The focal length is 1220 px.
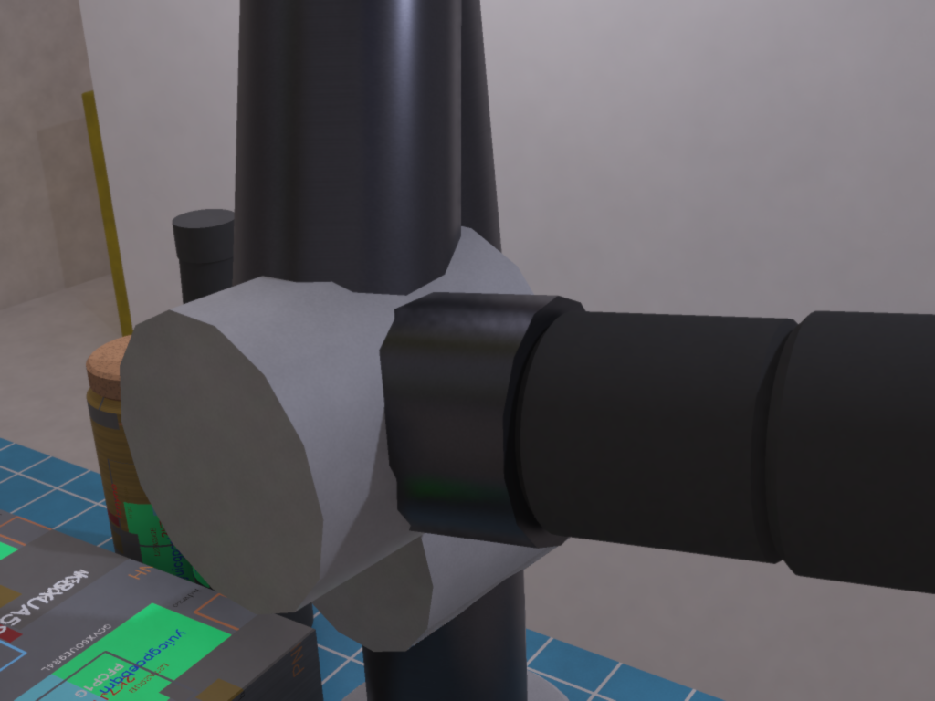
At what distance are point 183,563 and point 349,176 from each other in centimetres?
38.5

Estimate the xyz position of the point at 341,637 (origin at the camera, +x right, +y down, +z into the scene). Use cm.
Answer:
(-6.7, 15.3, 65.2)

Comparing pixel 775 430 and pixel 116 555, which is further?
pixel 116 555

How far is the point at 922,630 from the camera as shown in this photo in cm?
76.3

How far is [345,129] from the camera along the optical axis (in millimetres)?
340

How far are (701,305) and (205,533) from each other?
1.585 ft

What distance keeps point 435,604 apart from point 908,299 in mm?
391

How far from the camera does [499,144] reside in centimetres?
81.1

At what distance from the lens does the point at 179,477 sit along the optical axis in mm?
347

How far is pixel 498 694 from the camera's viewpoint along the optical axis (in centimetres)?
48.8

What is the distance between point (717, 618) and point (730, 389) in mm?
608

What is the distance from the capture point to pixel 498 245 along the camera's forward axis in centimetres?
43.6

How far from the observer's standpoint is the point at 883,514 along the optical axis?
0.856ft

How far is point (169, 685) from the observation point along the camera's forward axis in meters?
0.54

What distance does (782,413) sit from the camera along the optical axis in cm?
27.0

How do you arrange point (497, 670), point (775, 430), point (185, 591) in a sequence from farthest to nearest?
point (185, 591)
point (497, 670)
point (775, 430)

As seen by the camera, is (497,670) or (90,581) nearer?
(497,670)

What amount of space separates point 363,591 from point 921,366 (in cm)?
24.7

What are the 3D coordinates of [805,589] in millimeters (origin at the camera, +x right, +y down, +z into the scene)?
(222, 157, 801)

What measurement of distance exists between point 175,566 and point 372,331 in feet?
1.26

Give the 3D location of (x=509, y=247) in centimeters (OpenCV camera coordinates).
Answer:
(2.8, -7.0, 83.7)

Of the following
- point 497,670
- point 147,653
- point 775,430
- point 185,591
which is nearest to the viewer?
point 775,430
